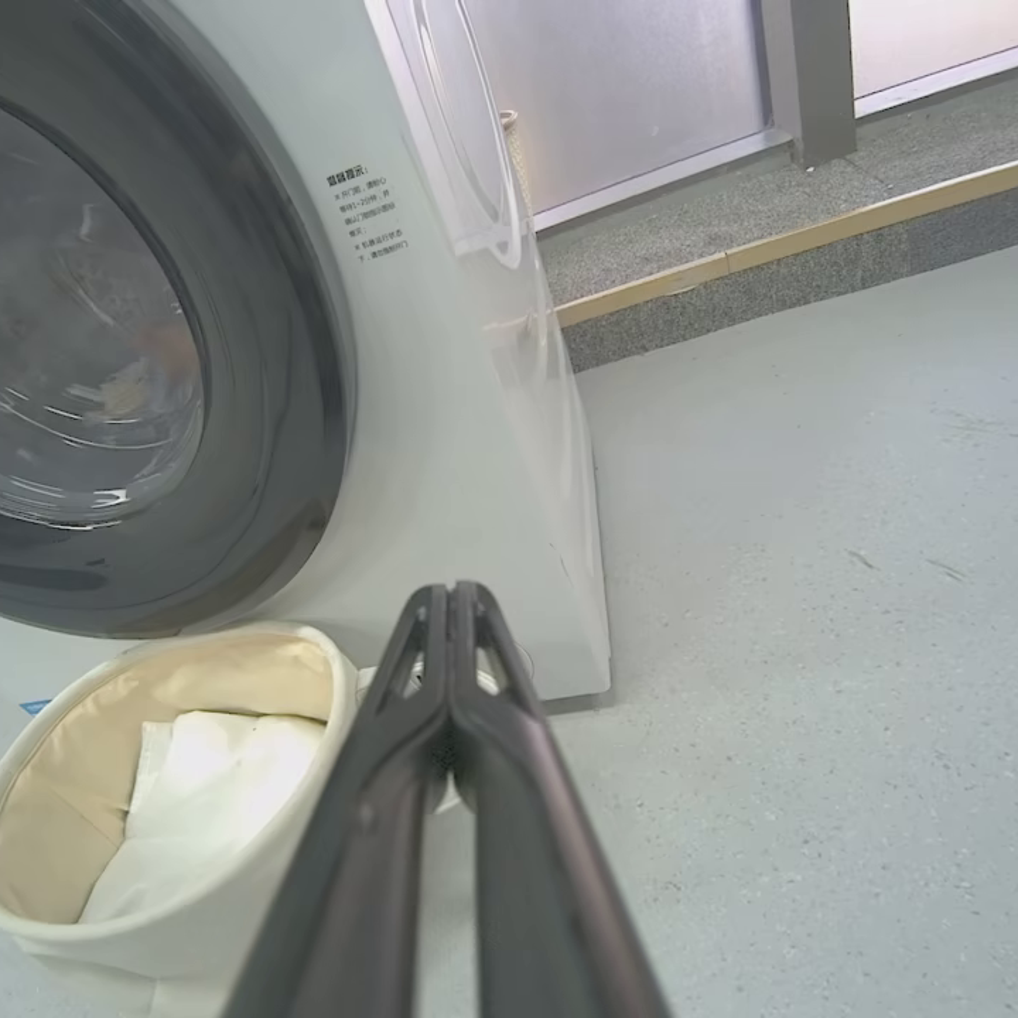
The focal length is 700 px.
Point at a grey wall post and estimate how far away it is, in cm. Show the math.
Pixel: (823, 96)
Edges: (768, 84), (851, 79)
Size in pixels = sqrt((851 - 768)^2 + (84 - 79)^2) = 83 px
Actual size ≈ 12.1 cm
Depth = focal length * actual size / size in pixels = 700 * 12.1 / 83 = 102.0 cm
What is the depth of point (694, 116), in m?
1.16
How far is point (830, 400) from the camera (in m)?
0.84
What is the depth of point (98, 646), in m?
0.64
